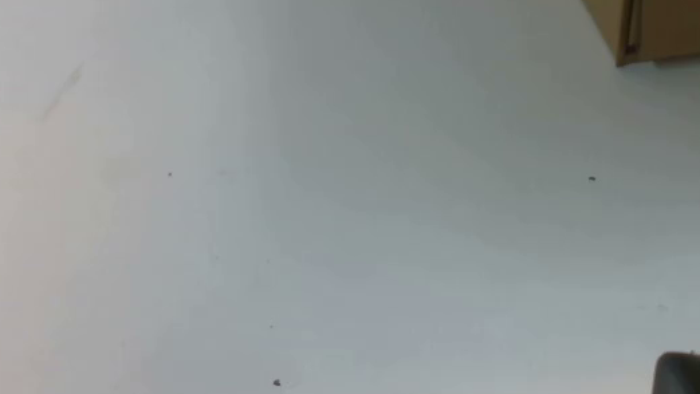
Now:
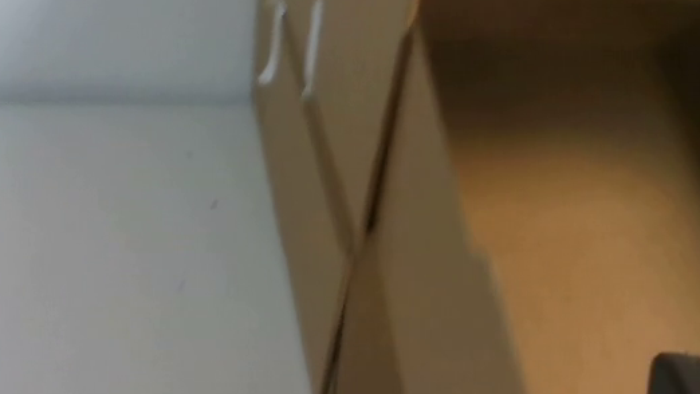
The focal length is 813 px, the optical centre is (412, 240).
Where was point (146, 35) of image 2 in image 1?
out of view
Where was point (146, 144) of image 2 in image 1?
out of view
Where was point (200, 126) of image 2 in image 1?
out of view
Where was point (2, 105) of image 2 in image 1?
out of view
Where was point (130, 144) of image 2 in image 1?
out of view
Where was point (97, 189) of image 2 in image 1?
out of view
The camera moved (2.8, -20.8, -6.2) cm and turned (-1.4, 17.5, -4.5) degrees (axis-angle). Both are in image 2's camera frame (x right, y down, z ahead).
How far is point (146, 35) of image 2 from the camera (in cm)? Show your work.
Match in image 1: out of view, so can't triangulate
Depth ≈ 57.4 cm
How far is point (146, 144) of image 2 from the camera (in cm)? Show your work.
Match in image 1: out of view, so can't triangulate
Depth ≈ 60.8 cm
